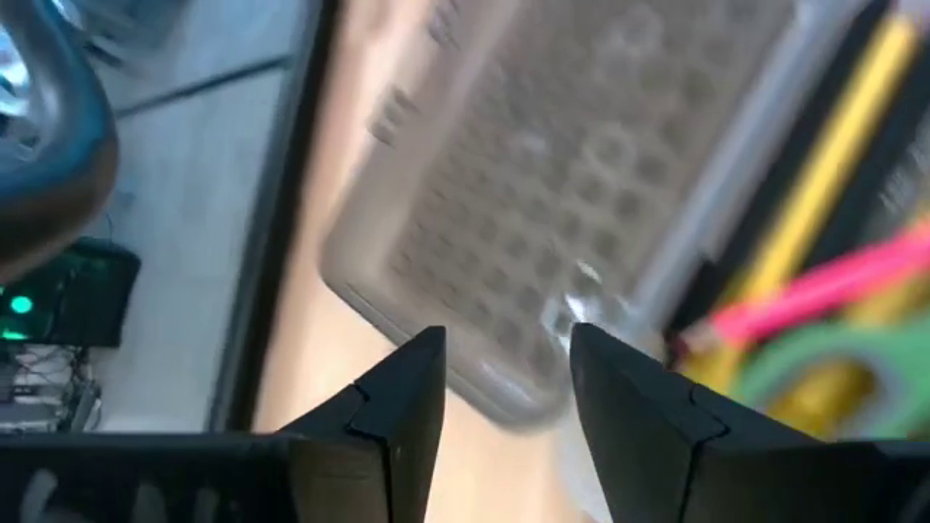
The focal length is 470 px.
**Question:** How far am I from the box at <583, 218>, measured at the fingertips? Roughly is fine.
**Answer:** 10 cm

